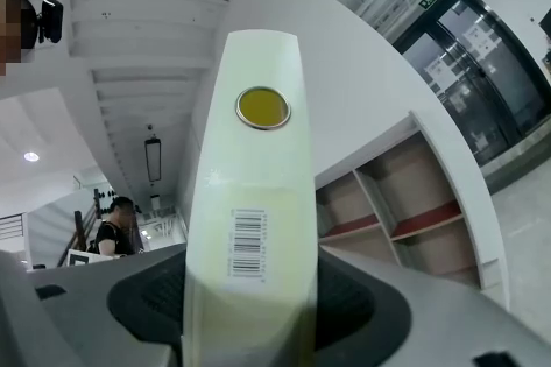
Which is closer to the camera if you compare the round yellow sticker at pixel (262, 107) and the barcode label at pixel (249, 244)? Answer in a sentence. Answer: Of the round yellow sticker at pixel (262, 107) and the barcode label at pixel (249, 244), the one in front from the camera's view is the barcode label.
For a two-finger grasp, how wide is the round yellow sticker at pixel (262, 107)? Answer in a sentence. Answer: The round yellow sticker at pixel (262, 107) is approximately 0.031 m in width.
